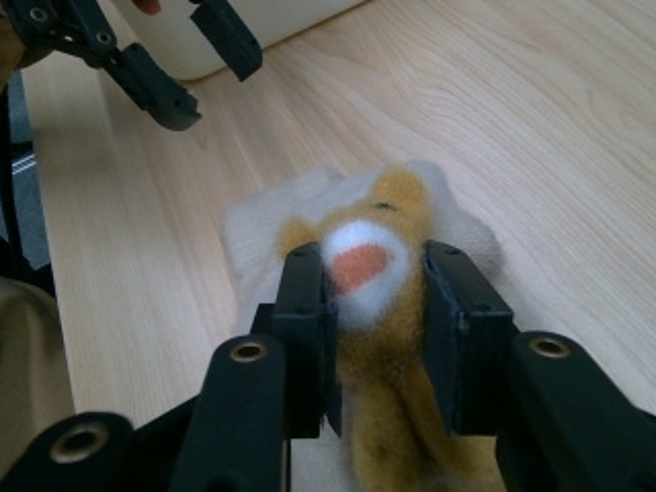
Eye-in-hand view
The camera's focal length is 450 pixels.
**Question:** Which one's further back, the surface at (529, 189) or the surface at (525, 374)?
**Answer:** The surface at (529, 189) is the more distant one.

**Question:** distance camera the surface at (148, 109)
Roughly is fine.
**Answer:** I'd estimate 202 mm.

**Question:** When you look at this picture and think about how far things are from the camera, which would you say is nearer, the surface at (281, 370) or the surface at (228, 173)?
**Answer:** The surface at (281, 370), I think.

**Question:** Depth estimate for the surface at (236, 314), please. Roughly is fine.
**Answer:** Looks like 250 mm.

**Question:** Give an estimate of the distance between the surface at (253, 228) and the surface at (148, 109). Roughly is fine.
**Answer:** About 86 mm, straight-line.

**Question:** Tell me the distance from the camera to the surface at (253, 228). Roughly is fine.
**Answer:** Looks like 260 mm.

